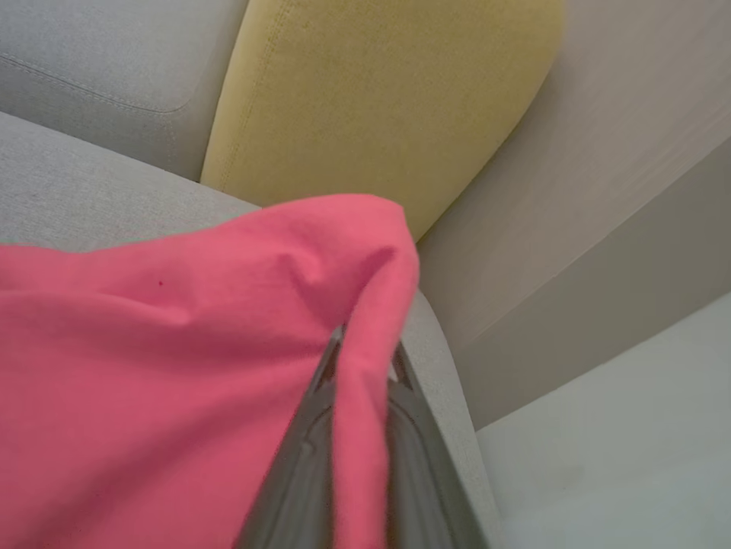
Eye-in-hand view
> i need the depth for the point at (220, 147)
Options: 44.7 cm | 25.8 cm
44.7 cm
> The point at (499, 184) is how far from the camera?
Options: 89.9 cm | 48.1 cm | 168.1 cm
48.1 cm
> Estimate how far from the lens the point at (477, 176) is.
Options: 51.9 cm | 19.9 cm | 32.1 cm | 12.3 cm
51.9 cm
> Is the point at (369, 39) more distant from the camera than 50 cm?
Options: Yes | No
No
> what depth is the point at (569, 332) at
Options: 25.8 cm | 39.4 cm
39.4 cm
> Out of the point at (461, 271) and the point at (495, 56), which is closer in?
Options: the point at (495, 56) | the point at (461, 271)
the point at (495, 56)
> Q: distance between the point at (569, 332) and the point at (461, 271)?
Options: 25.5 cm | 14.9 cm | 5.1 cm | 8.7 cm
14.9 cm
